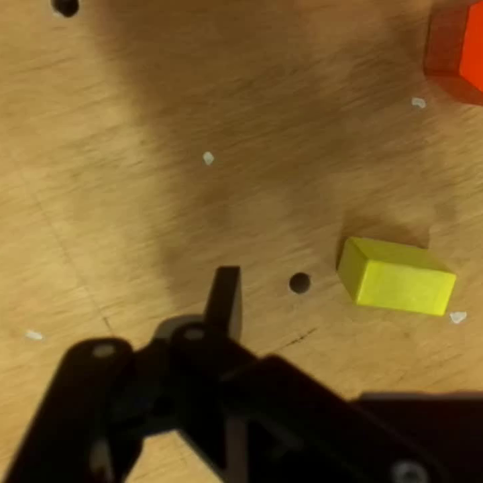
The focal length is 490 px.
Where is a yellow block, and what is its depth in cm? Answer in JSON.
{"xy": [393, 276], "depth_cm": 18.0}
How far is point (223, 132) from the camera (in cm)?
18.5
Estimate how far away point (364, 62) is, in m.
0.184
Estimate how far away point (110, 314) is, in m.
0.202
